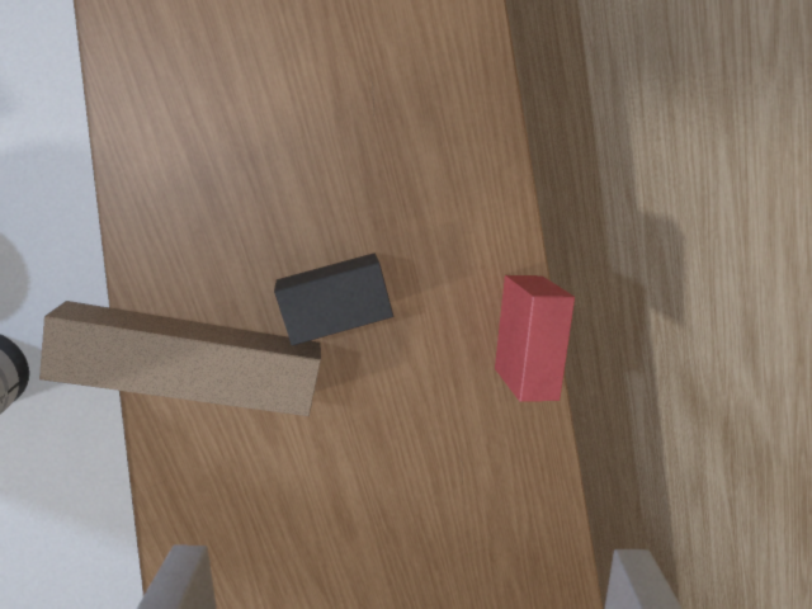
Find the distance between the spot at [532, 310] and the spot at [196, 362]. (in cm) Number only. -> 20.9
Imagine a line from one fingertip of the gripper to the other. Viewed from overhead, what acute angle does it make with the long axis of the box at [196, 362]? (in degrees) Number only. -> 13
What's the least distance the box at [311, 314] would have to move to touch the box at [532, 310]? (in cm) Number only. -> 8.1
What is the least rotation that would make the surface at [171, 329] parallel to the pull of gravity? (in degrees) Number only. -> 0
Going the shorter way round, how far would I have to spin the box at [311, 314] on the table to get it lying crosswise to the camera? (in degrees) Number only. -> 14
